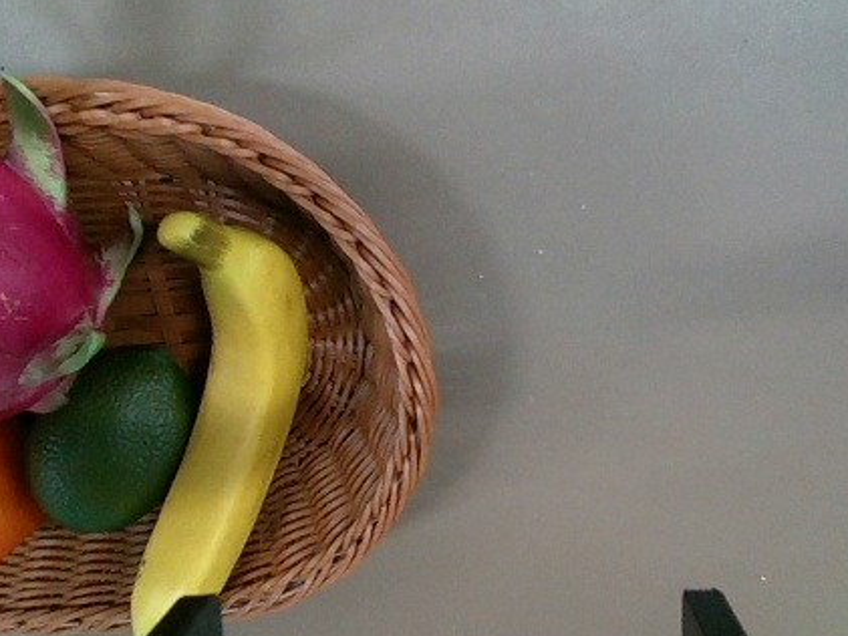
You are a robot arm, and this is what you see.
[request] Is the wicker basket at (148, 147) leftwards compared to the claw?
[reply] Yep.
[request] Is the banana at (250, 278) leftwards compared to the claw?
[reply] Yep.
[request] Is the green fruit leftwards compared to the claw?
[reply] Yep.
